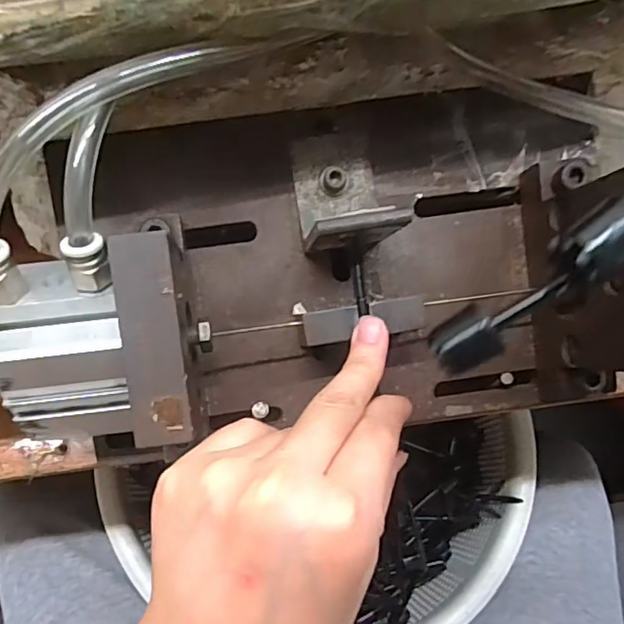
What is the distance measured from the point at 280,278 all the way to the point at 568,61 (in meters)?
0.175

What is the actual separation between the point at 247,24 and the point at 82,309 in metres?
0.107

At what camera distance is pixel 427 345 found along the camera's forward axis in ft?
0.847

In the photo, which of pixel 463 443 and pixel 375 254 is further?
pixel 463 443

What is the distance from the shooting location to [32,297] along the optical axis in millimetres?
185

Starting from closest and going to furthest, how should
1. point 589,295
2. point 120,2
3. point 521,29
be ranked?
point 120,2
point 589,295
point 521,29

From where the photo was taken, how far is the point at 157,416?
0.174 m

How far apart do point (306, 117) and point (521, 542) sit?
365 millimetres

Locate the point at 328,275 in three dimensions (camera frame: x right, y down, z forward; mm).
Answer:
(7, -15, 253)

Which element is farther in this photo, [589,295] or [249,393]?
[249,393]

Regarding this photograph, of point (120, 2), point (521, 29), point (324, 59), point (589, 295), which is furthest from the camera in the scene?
point (521, 29)

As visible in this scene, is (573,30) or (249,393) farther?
(573,30)

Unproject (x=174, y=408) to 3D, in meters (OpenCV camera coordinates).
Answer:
(-0.046, 0.033, 0.175)

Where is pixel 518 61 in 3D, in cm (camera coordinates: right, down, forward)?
(9.7, -11.6, 28.5)

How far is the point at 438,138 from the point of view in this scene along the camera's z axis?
0.262 metres

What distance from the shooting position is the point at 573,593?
1.312 ft

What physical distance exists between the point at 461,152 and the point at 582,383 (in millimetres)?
115

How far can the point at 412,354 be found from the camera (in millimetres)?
257

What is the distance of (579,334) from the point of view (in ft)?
0.759

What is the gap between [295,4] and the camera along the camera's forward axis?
0.604ft

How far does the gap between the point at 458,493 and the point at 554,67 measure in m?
0.304

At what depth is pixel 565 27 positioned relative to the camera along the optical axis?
0.292 metres

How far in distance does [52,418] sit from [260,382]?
9.0 centimetres
